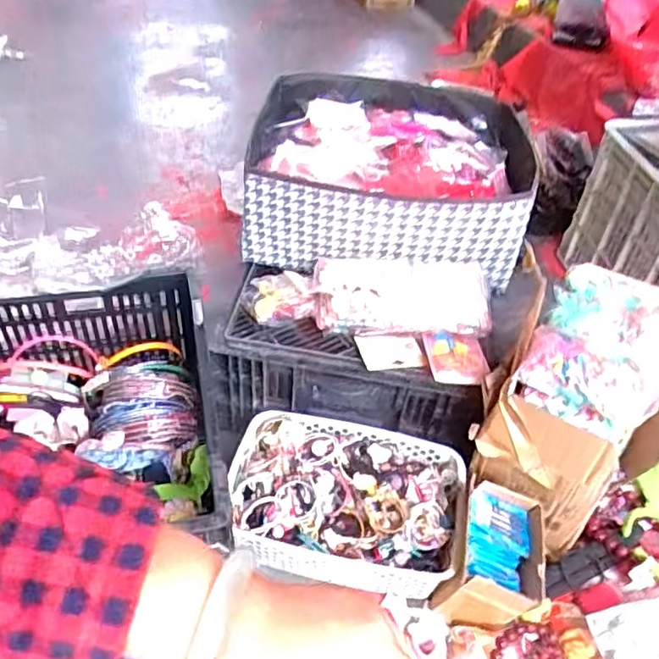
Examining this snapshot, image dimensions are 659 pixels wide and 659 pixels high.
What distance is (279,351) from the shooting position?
0.817 meters

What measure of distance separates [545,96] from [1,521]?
177.8 cm

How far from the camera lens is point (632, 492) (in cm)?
87.8

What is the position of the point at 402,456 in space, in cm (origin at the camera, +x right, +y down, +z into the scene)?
(10.0, 17.4, 82.0)

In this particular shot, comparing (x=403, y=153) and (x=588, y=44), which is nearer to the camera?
(x=403, y=153)

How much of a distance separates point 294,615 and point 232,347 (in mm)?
574

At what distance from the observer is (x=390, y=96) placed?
40.18 inches

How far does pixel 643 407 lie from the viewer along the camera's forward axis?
66.3cm

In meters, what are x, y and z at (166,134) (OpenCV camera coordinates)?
(-0.455, -0.544, 1.675)

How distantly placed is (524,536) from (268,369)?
39.2 cm

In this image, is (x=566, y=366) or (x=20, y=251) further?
(x=20, y=251)

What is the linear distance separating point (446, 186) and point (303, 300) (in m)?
0.251

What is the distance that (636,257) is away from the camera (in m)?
1.080

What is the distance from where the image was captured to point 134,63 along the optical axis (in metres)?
2.152

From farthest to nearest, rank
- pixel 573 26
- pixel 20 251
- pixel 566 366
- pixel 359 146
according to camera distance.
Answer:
pixel 573 26 > pixel 20 251 > pixel 359 146 > pixel 566 366

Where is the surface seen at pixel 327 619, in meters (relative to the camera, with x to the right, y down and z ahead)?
(-0.001, 0.132, 0.274)

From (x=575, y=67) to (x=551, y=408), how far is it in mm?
1326

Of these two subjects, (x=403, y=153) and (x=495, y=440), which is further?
(x=403, y=153)

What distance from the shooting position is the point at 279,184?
2.599 feet

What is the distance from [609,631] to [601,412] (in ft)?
0.847

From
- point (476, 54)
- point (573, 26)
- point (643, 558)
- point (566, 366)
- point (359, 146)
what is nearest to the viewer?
point (566, 366)

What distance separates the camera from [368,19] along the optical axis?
2.506 meters

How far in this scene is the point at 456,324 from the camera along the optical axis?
814mm
